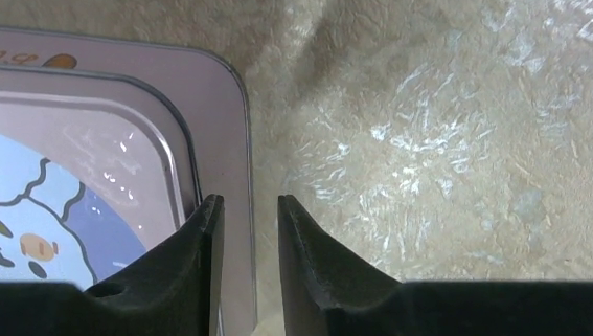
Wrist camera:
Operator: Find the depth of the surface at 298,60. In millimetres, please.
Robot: Looks like 160 millimetres.
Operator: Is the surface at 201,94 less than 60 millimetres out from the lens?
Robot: no
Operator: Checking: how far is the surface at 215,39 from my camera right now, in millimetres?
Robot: I'd say 164 millimetres.
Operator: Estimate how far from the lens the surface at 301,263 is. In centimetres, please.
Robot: Approximately 9.0 centimetres.
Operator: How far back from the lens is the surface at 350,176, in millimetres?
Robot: Estimated at 184 millimetres.
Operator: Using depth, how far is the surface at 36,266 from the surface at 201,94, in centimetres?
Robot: My estimate is 9.6 centimetres.
